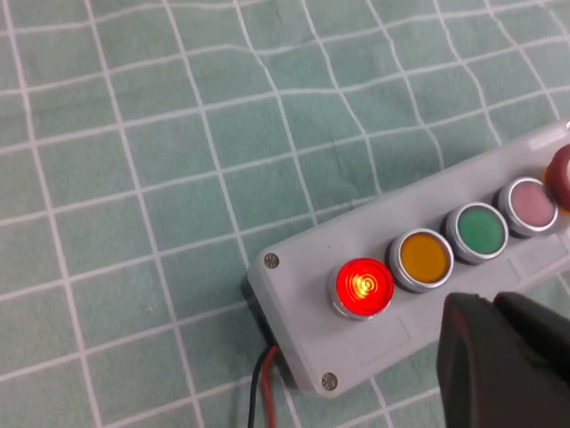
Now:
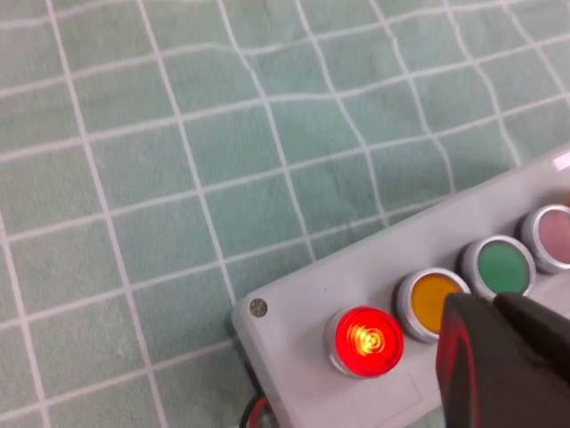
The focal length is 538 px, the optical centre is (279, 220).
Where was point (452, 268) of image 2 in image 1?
[437, 230]
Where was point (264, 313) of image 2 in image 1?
[276, 265]
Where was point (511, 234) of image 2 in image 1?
[489, 202]
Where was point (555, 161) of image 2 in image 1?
[530, 143]
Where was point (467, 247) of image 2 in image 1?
[450, 213]
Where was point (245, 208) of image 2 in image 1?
[258, 187]
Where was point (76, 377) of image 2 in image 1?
[112, 329]
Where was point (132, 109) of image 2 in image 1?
[160, 101]
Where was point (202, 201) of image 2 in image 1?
[221, 180]
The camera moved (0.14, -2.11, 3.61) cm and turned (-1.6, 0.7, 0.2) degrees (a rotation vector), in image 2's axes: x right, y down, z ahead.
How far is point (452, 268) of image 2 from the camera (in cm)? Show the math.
In image 1: (437, 230)
Lens distortion: small
Corrected for the turn = (437, 230) rotated by (1.6, -0.7, -0.2) degrees = (430, 214)
Disparity in y = 214 - 268 = -54 px
Pixels from centre = 214 - 220 = -6 px
Depth = (focal length · move down - pixels from centre · move ahead) / disparity = (538 · (-2.11) - (-6) · 3.61) / (-54) = (-1135.18 - (-21.66)) / (-54) = -1113.52 / (-54) = 20.6 cm
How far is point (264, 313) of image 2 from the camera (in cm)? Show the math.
In image 1: (276, 265)
Lens distortion: small
Corrected for the turn = (276, 265) rotated by (1.6, -0.7, -0.2) degrees = (270, 250)
Disparity in y = 250 - 313 = -63 px
Pixels from centre = 250 - 220 = 30 px
Depth = (focal length · move down - pixels from centre · move ahead) / disparity = (538 · (-2.11) - 30 · 3.61) / (-63) = (-1135.18 - 108.3) / (-63) = -1243.48 / (-63) = 19.7 cm
